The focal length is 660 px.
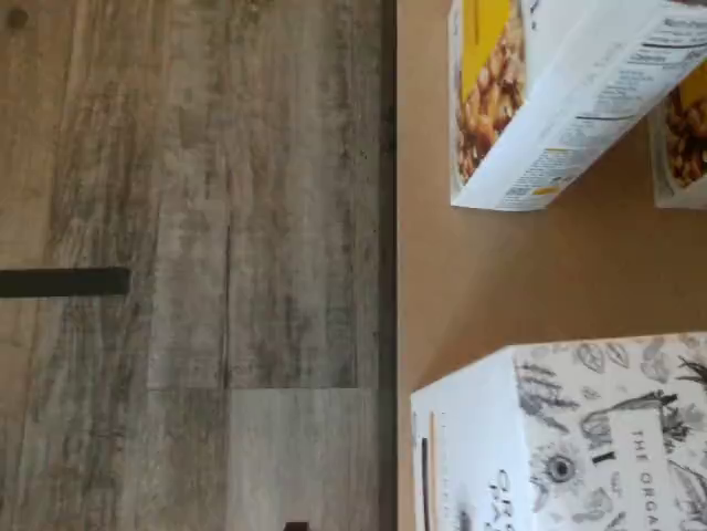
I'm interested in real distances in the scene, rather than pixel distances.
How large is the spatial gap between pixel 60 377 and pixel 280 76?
258 mm

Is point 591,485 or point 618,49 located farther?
point 618,49

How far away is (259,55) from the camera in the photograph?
1.631 ft

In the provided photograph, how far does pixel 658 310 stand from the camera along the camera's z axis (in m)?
0.398

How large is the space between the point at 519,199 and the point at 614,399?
0.209 metres

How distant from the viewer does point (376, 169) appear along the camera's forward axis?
484 mm

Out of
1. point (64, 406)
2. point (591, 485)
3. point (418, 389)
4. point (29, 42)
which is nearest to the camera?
point (591, 485)

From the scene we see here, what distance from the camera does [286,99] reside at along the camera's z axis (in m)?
0.491

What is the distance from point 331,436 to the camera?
432 mm

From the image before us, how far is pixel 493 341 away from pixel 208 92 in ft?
0.895

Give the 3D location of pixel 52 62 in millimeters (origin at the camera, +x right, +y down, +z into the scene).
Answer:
(-222, -153, 479)

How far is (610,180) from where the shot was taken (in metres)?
0.416

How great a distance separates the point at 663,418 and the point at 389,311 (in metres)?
0.275

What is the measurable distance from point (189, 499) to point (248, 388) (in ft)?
0.245

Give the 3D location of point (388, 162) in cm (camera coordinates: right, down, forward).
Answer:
(1.9, -8.4, 48.6)

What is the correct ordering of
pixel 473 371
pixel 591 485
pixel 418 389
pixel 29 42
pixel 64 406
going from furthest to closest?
pixel 29 42
pixel 64 406
pixel 418 389
pixel 473 371
pixel 591 485

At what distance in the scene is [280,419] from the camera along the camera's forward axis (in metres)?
0.431

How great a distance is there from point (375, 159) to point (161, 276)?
0.171 meters

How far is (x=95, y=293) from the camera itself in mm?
440

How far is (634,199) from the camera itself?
1.360 feet

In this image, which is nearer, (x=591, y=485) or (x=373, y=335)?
(x=591, y=485)

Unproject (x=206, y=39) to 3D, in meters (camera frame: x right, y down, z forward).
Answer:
(-0.116, -0.176, 0.496)

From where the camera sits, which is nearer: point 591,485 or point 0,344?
point 591,485
